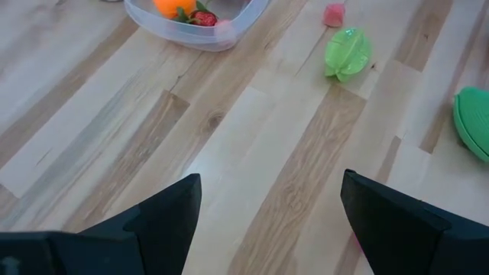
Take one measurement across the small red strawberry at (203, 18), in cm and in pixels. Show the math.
Actual size ≈ 3.5 cm
Edge pixels: (189, 17), (217, 19)
Size in pixels = √((217 − 189)² + (19 − 17)²) = 28 px
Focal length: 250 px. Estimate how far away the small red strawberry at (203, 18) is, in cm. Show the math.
Distance from the camera = focal length × actual size / size in pixels = 250 × 3.5 / 28 = 31.2 cm
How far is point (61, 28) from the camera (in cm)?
33.8
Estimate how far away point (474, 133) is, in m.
0.253
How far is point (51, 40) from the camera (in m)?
0.332
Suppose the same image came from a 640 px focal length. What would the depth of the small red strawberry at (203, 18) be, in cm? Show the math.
Distance from the camera = focal length × actual size / size in pixels = 640 × 3.5 / 28 = 80.0 cm
